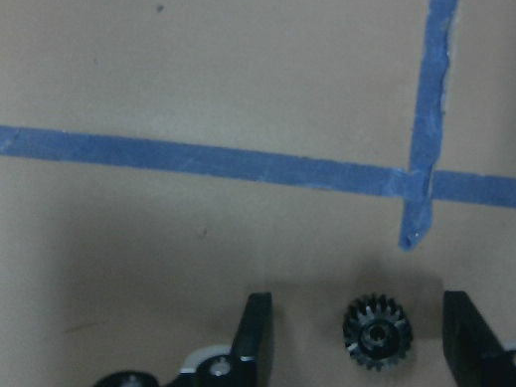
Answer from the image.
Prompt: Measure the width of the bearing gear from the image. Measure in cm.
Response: Around 2.2 centimetres.

